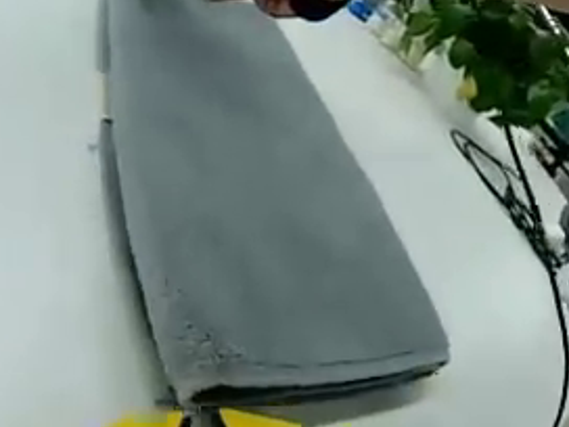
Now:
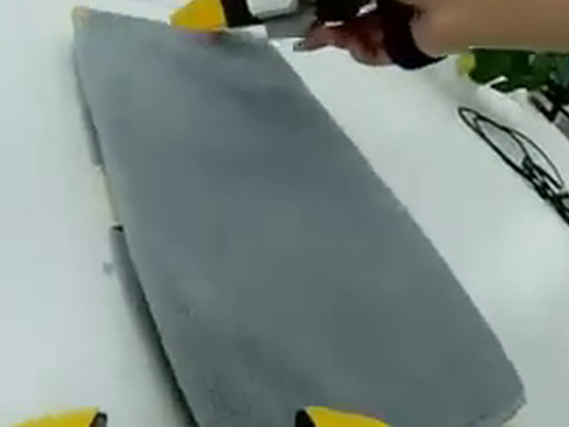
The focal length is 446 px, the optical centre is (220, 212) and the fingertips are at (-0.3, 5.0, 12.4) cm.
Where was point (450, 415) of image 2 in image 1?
[376, 347]
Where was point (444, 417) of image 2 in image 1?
[370, 347]
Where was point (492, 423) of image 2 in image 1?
[414, 362]
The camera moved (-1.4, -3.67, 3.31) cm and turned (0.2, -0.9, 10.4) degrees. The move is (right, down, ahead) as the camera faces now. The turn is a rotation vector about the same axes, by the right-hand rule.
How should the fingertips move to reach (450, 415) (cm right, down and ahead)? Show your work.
Match in image 1: (376, 347)
Lens distortion: too large to triangulate
Depth by eye ~ 15.6 cm
Right of the camera ~ 9.7 cm
Down from the camera ~ 8.6 cm
From the fingertips = (right, down, depth) - fingertips = (9.7, 8.6, 15.6) - (-0.3, 5.0, 12.4) = (10.0, 3.6, 3.2) cm
Would closing now pinch that exact spot? no
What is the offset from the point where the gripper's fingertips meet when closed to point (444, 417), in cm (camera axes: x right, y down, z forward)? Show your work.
Match in image 1: (370, 347)
Lens distortion: too large to triangulate
Depth by eye ~ 15.5 cm
Right of the camera ~ 9.4 cm
Down from the camera ~ 8.6 cm
From the fingertips = (right, down, depth) - fingertips = (9.4, 8.6, 15.5) - (-0.3, 5.0, 12.4) = (9.7, 3.6, 3.1) cm
Would closing now pinch that exact spot? no
